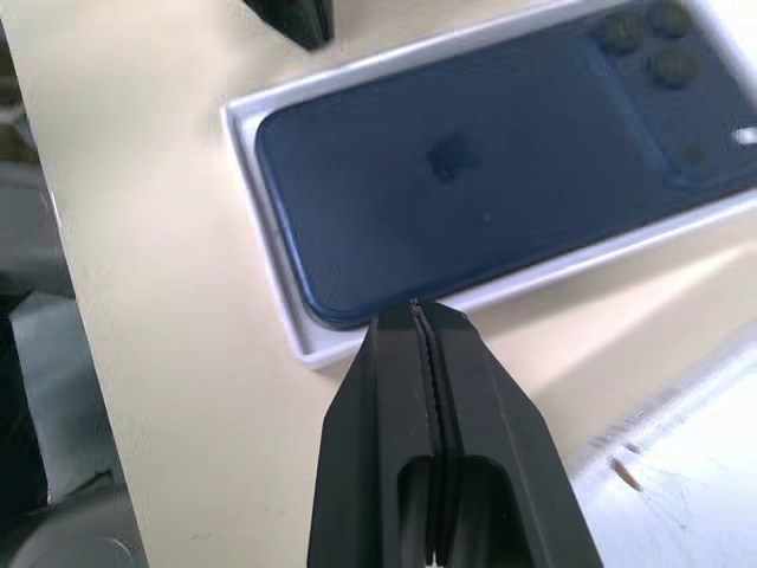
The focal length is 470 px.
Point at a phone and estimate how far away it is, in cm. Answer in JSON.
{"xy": [424, 182], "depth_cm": 15.1}
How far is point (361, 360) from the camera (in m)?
0.075
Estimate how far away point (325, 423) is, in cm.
6.7
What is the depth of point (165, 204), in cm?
16.1
